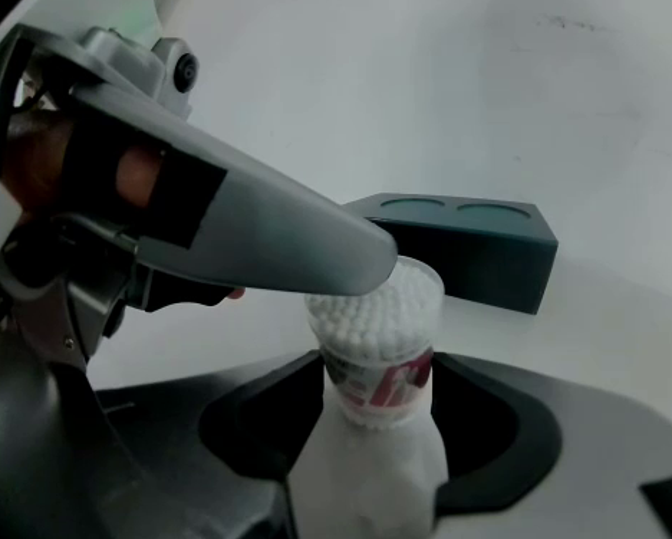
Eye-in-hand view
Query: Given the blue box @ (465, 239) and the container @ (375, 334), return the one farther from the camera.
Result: blue box
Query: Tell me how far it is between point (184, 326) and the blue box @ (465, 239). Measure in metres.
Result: 0.292
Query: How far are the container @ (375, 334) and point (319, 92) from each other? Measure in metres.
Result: 0.437
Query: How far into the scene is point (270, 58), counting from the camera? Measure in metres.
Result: 0.367
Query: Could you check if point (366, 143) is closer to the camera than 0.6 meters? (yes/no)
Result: Yes.
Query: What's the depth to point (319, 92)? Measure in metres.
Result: 0.331
